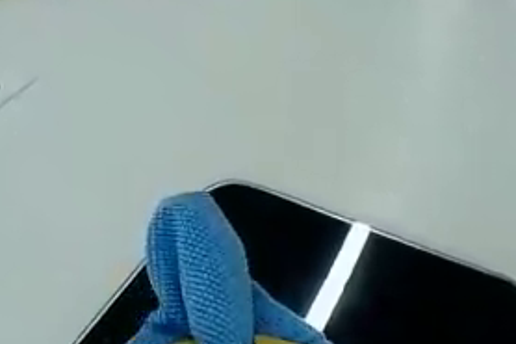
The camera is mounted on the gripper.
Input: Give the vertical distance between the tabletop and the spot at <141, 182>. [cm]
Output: 0.0 cm
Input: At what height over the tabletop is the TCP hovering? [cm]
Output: 1.9 cm
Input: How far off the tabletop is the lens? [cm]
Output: 14.1 cm
